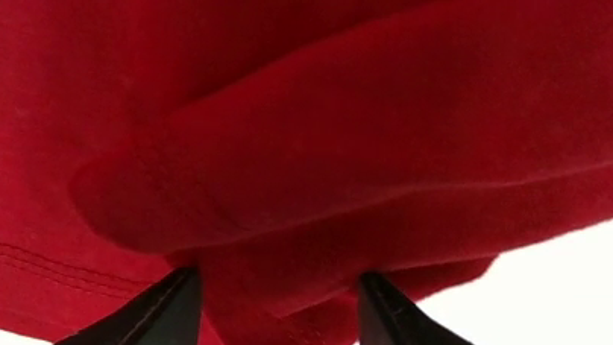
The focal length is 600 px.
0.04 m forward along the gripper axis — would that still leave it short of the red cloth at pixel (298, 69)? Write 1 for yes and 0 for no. 0
